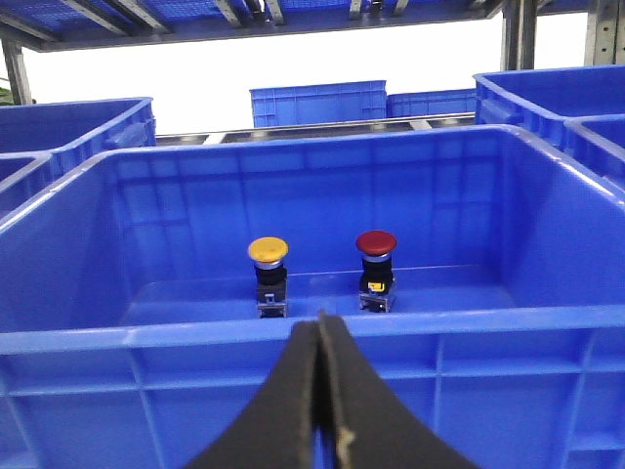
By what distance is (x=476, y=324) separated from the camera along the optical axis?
0.681ft

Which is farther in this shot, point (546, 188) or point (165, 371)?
point (546, 188)

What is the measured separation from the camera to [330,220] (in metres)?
0.530

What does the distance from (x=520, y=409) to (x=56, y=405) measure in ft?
0.734

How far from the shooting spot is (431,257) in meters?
0.549

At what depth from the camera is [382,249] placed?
0.455 m

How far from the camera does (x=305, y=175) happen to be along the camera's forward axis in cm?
50.8

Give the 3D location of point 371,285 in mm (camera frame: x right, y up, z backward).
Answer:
(61, -62, -474)

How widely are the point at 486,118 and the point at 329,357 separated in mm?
690

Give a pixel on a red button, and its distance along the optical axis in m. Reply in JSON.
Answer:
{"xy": [376, 242], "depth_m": 0.464}

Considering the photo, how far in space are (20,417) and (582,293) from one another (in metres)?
0.360

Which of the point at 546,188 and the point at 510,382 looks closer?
the point at 510,382

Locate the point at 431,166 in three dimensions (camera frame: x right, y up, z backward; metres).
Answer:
(0.128, 0.059, -0.505)

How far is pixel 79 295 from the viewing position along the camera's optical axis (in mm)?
426

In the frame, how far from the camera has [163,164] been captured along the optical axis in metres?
0.506

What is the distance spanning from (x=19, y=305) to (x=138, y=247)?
0.657ft

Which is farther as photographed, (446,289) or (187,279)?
(187,279)

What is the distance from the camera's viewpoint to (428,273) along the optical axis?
1.788ft

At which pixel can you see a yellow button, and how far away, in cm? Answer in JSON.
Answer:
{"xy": [269, 250], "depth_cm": 46.5}

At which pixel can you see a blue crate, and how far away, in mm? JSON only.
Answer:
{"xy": [147, 337], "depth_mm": 215}
